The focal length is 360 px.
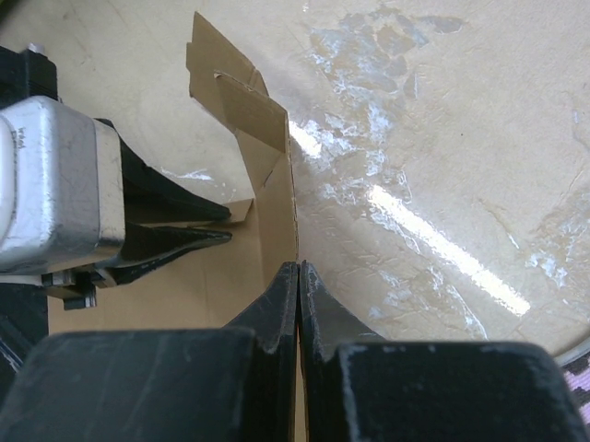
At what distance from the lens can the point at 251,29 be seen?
0.972ft

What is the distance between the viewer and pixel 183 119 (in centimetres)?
30.1

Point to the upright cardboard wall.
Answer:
[273,184]

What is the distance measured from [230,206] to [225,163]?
3.7 centimetres

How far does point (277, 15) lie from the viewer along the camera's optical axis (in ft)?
0.964

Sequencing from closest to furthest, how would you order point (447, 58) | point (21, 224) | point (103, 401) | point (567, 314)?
1. point (103, 401)
2. point (21, 224)
3. point (567, 314)
4. point (447, 58)

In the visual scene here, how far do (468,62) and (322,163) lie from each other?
133 millimetres

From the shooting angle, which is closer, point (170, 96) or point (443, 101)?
point (443, 101)

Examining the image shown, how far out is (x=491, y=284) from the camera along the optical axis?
25.8cm

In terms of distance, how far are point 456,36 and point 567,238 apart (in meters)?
0.169

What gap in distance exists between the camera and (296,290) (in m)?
0.111

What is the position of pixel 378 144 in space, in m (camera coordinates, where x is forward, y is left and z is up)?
(0.276, -0.058, 0.063)

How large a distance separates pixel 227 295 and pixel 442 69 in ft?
0.777

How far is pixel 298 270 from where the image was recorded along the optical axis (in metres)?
0.134

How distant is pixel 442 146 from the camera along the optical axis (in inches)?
10.57

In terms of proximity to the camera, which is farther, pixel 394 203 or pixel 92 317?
pixel 92 317

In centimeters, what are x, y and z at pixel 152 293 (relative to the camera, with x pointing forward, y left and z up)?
(28.8, 11.9, -5.3)

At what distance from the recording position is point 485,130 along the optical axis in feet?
0.868
